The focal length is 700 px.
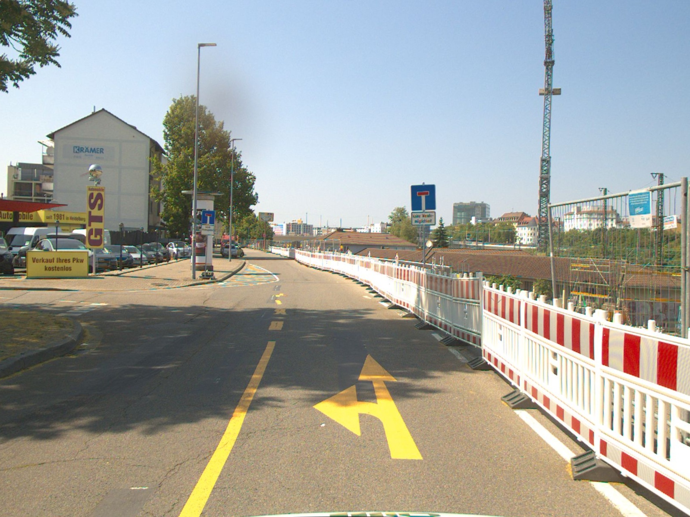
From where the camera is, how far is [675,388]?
162 inches

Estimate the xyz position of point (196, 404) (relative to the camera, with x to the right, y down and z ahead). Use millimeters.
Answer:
(-1514, 1422, 7131)

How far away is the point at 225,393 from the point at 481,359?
359 centimetres

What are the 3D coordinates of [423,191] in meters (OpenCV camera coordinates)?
(1.90, -1.54, 16.84)

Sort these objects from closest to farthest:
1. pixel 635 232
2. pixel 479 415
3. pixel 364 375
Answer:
pixel 635 232, pixel 479 415, pixel 364 375

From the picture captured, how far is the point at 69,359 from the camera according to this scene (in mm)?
10175

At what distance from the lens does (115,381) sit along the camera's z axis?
27.6ft

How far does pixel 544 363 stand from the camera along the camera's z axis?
6.50 meters

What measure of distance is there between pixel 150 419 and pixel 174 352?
403 cm

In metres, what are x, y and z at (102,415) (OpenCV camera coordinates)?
(-2.34, 1.44, 6.73)

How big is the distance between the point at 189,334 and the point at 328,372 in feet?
15.0

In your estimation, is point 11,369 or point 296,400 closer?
point 296,400

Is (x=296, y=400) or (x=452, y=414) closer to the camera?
(x=452, y=414)

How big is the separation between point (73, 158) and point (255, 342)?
236 ft

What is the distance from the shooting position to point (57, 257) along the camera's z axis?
95.6 feet

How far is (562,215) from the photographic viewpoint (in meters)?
8.10

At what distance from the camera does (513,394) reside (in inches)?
286

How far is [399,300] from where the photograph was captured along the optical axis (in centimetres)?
1730

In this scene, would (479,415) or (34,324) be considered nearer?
(479,415)

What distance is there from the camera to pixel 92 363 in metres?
9.68

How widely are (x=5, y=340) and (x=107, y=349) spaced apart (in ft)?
4.89

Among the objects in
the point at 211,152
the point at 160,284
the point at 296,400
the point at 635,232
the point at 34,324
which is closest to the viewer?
the point at 635,232

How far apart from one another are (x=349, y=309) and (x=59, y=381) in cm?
967
